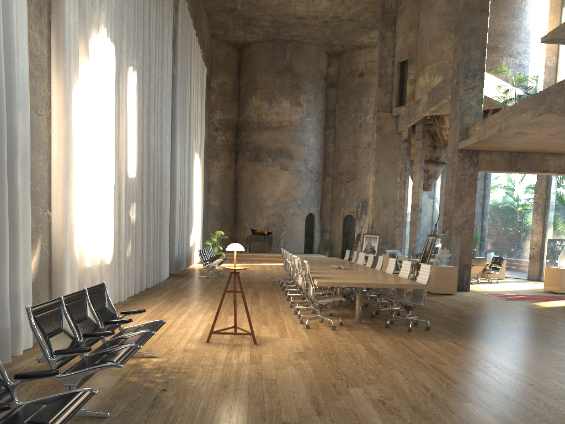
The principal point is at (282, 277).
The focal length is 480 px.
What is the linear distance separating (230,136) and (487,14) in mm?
16364

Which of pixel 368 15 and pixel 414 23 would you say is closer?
pixel 414 23

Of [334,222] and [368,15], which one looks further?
[334,222]

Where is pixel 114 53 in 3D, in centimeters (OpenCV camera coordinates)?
(-277, -370, 800)

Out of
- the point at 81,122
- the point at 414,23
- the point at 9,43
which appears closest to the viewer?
the point at 9,43

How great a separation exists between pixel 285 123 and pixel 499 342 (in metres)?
21.3

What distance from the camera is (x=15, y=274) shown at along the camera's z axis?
16.2ft

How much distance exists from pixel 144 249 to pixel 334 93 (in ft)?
68.6

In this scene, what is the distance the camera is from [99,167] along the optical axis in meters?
7.24

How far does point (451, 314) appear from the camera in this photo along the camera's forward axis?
30.2ft

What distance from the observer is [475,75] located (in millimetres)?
12930

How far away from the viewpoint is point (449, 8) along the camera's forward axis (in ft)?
52.8

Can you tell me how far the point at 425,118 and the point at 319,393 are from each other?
17.2 m

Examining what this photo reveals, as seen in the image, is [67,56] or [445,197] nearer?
[67,56]

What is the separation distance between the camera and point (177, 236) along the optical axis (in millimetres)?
15081

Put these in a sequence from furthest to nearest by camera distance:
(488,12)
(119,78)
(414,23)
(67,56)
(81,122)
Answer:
(414,23) > (488,12) > (119,78) > (81,122) > (67,56)

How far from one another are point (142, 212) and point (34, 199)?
465 centimetres

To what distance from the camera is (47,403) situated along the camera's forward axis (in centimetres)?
289

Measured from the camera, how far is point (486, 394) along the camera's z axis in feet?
14.9

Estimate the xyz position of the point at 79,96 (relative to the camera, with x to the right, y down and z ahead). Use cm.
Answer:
(-277, -247, 662)

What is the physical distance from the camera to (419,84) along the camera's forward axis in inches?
687

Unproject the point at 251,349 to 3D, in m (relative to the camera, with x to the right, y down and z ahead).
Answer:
(-0.38, 0.88, 5.97)

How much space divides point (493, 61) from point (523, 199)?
2228cm
